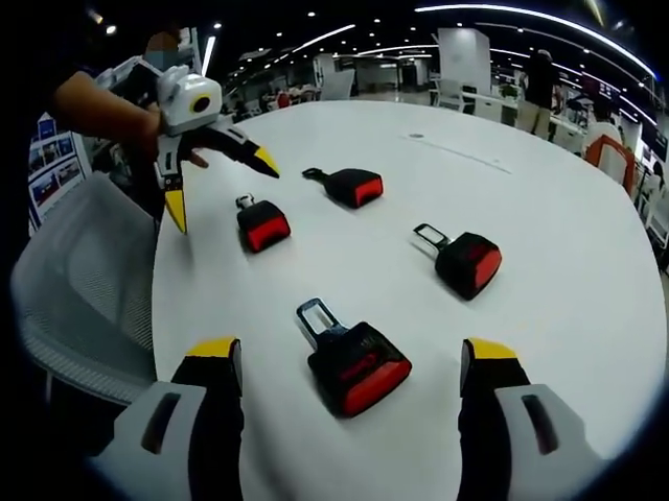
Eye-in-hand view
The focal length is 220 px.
[request] I need to know which of point (229, 260) and point (511, 267) is farther from the camera. Answer in a sentence.
[reply] That's point (229, 260).
[request] Do you think point (333, 207) or point (418, 127) is closer to the camera? Answer in a sentence.
[reply] The closer one is point (333, 207).
[request] Is point (281, 427) nearer to the camera than point (293, 329), or the other way round? Tell me briefly.
[reply] Point (281, 427), by the look of it.
[request] Checking: how far is point (231, 150) from my camera right now, in meters? Tell me briefly.
[reply] Depth: 0.245 m.
